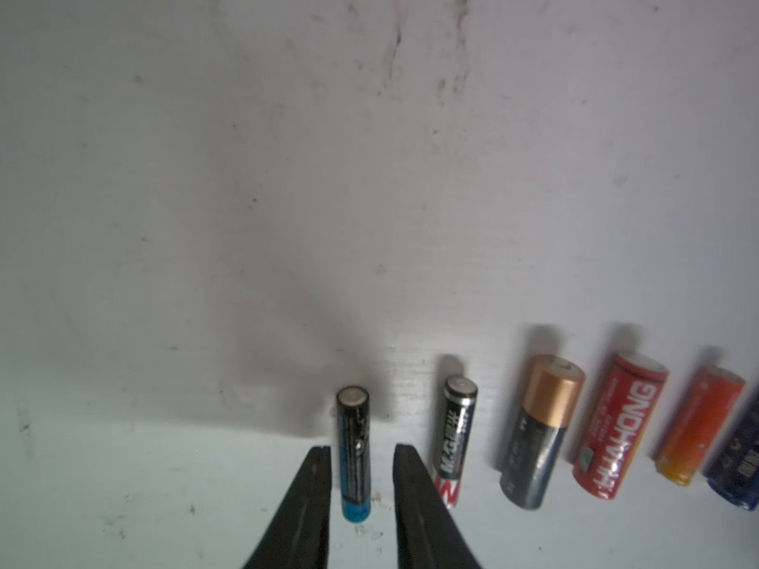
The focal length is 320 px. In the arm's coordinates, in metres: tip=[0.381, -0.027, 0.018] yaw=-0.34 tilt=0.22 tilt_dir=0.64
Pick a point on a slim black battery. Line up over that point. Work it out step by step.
Slim black battery: pixel (353, 443)
Going straight down, the gripper lands at: (366, 458)
Error right in the image ≈ -0.004 m
Error up in the image ≈ 0.006 m
Image right, in the arm's axes = (cos(yaw), sin(yaw)) = (cos(-0.34), sin(-0.34)) = (0.943, -0.333)
Image up, in the arm's axes = (-sin(yaw), cos(yaw)) = (0.333, 0.943)
Move = error right * image right + error up * image up = -0.004 * (0.943, -0.333) + 0.006 * (0.333, 0.943) = (-0.002, 0.007) m
New position = tip + move = (0.381, -0.027) + (-0.002, 0.007) = (0.379, -0.020) m
Distance to move = sqrt((-0.002)^2 + 0.007^2) = 0.007 m
Already lined up (within 0.02 m)? 0.007 < 0.02, so yes
